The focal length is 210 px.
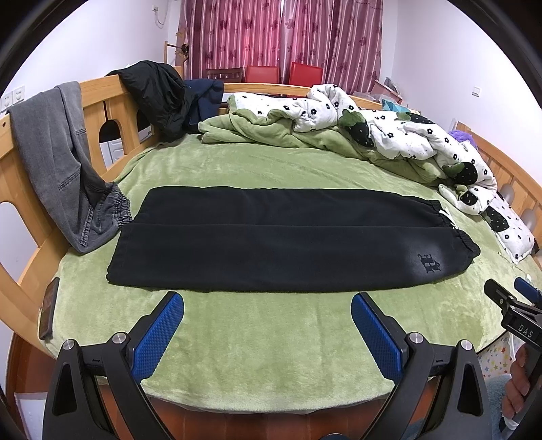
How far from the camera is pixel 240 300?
0.318 meters

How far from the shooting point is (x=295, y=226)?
1.434 feet

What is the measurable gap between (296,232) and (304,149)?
1.817 feet

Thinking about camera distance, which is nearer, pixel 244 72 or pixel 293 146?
pixel 293 146

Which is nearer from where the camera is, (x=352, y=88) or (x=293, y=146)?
(x=293, y=146)

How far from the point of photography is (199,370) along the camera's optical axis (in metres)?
0.228

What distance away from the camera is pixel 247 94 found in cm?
90.2

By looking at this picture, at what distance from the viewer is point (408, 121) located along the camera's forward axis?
672 mm

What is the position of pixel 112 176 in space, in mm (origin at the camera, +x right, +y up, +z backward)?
(-539, 203, -556)

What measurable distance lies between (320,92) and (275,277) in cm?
82.1

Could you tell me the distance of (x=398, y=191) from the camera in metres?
0.635

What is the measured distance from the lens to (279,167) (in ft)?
2.225

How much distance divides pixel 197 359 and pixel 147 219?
339 millimetres

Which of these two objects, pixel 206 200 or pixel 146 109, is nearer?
pixel 206 200

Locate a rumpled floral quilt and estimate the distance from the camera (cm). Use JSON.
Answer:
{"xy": [390, 135], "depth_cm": 66.5}

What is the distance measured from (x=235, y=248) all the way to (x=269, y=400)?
0.871 ft

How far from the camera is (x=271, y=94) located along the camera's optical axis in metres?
0.933

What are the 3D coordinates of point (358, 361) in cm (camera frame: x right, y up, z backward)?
(13.6, -18.9, -24.8)
